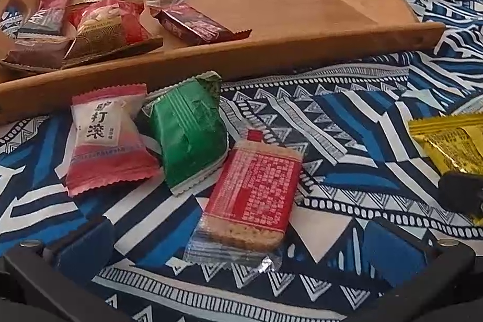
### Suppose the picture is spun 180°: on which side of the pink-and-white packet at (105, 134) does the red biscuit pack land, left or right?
left

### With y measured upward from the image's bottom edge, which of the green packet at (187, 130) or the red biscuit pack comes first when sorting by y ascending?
the red biscuit pack

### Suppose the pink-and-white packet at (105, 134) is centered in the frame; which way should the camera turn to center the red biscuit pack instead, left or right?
right

